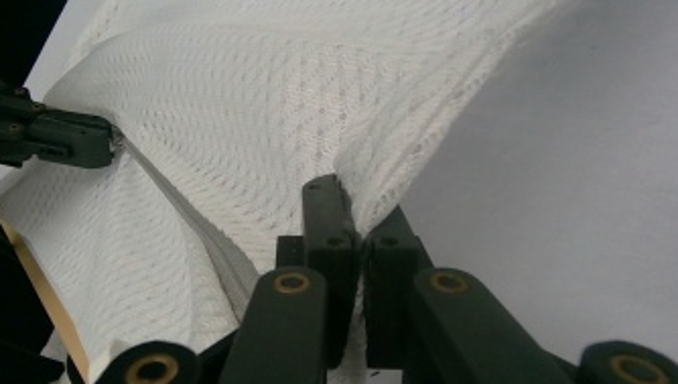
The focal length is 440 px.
Q: Estimate how far from the lens point (486, 57) is. Spell it out.
A: Twelve centimetres.
Q: Is point (618, 210) more distant from the camera than 9 centimetres? Reply YES or NO.
A: YES.
Q: Point (242, 102) nearer to the lens than point (443, 244)? Reply YES or NO.
A: NO.
Q: What's the distance from my viewpoint to point (601, 100)? Spell it out.
A: Thirteen centimetres.
